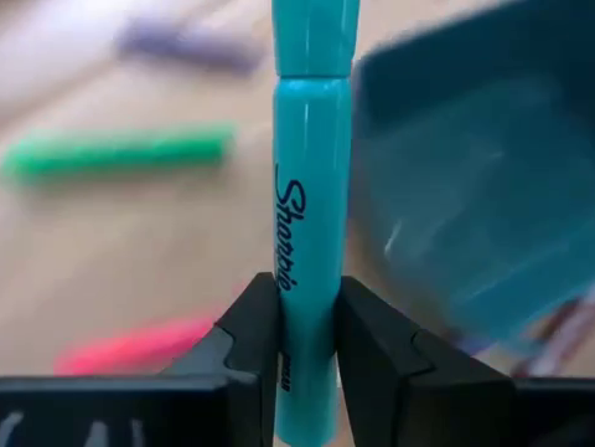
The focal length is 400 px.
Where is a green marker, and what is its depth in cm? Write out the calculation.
Pixel: (44, 155)
Edge pixels: (3, 159), (231, 142)
Size in pixels = √((231 - 3)² + (159 - 142)²) = 229 px
Physical size ≈ 12.9 cm
Depth = focal length · physical size / size in pixels = 400 · 12.9 / 229 = 22.5 cm
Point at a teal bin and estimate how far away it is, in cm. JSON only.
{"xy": [510, 205], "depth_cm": 25.8}
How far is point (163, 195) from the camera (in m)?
0.231
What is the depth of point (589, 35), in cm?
24.1
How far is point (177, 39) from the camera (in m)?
0.258
